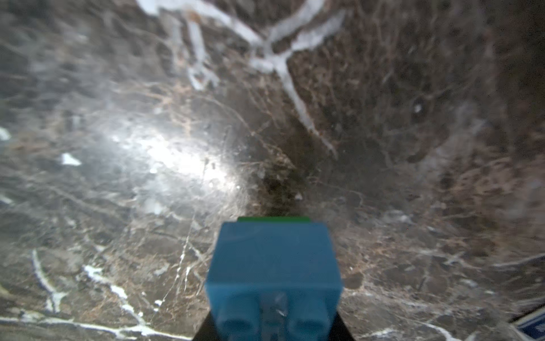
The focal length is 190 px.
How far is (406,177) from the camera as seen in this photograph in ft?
0.312

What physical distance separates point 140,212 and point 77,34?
7.6cm

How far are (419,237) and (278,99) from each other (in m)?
0.113

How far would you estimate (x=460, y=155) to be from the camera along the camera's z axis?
0.089 metres

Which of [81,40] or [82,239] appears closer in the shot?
[81,40]

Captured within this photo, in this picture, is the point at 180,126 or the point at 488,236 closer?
the point at 180,126

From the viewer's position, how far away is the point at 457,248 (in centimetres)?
11.8

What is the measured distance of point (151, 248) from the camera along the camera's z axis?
0.393 ft

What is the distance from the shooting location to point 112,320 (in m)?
0.160

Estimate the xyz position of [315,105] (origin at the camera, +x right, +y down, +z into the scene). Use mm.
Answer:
(19, -27, 80)

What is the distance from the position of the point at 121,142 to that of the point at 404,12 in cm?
12.2

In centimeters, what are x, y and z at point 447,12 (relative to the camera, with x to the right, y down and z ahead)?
(6.1, -5.2, 6.5)

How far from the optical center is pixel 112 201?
10.3 cm

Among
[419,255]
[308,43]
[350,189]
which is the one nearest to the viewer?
[308,43]

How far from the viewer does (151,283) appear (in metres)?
0.137

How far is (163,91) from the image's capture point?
77 millimetres

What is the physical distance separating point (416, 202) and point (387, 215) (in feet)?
0.050
